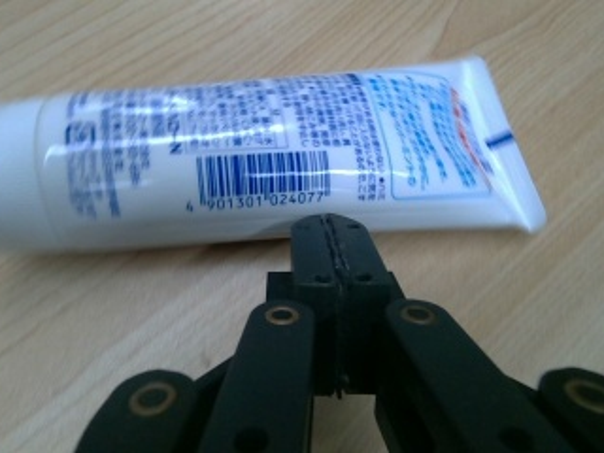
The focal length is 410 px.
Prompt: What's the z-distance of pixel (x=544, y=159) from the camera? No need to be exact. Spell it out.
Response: fourteen centimetres

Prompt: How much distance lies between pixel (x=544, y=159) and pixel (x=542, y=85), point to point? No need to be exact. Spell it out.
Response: three centimetres

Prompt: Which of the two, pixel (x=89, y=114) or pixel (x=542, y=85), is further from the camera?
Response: pixel (x=542, y=85)

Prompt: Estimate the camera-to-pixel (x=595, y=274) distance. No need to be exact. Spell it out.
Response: thirteen centimetres

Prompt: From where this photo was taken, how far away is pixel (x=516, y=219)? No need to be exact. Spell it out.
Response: twelve centimetres

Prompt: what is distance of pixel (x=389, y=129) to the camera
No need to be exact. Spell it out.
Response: twelve centimetres

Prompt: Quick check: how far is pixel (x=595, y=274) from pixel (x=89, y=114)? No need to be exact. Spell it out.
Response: fifteen centimetres

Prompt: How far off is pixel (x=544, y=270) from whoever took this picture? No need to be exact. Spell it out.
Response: thirteen centimetres

